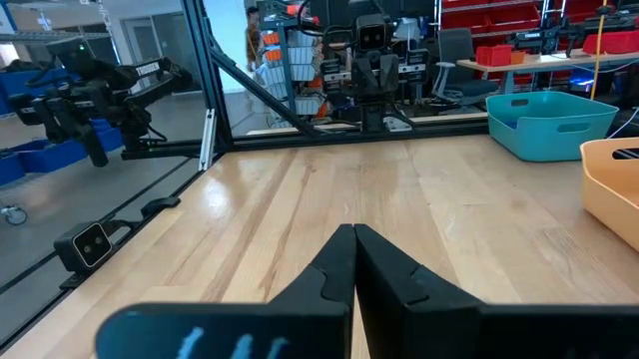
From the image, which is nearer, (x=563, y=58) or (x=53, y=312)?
(x=53, y=312)

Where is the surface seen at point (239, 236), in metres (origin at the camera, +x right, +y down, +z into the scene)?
(-0.108, 0.074, 0.422)

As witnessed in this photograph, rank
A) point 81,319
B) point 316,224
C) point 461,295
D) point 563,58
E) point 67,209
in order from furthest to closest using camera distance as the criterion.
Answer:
1. point 67,209
2. point 563,58
3. point 316,224
4. point 81,319
5. point 461,295

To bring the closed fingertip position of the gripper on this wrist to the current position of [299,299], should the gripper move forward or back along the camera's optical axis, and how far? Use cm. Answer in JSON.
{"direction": "back", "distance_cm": 5.1}

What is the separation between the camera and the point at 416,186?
49.7 centimetres

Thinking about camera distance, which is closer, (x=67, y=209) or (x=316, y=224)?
(x=316, y=224)

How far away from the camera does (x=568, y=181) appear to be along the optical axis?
0.456m

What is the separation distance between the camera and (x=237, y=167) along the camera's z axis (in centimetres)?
66.7

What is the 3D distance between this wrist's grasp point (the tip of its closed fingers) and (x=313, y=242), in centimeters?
29.0

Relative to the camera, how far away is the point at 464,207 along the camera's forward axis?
0.428m

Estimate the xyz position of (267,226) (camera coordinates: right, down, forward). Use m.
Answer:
(-0.074, 0.063, 0.438)

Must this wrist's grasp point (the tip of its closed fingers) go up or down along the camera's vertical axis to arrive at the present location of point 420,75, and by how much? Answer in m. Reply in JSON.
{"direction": "up", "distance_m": 0.204}

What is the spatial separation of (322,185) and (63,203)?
134.74 inches

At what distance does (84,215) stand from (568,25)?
3.965m

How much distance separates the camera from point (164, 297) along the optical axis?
331 millimetres

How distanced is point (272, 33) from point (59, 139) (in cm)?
220.4

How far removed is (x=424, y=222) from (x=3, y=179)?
12.620 ft

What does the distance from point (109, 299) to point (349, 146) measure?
1.671 ft

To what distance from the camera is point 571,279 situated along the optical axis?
0.967 ft

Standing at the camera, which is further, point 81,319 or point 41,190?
point 41,190

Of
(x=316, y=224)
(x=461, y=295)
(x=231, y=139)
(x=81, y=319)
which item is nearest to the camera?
(x=461, y=295)

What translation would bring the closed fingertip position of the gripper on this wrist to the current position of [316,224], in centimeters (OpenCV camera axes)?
(-1.8, 4.0, 32.1)

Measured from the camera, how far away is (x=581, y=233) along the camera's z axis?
351 mm

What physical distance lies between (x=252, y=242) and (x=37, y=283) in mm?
2227

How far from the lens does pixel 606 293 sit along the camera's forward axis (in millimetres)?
277

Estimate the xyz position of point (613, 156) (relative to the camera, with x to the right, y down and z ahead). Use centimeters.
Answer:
(35.0, -2.9, 38.3)

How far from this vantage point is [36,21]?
339.6cm
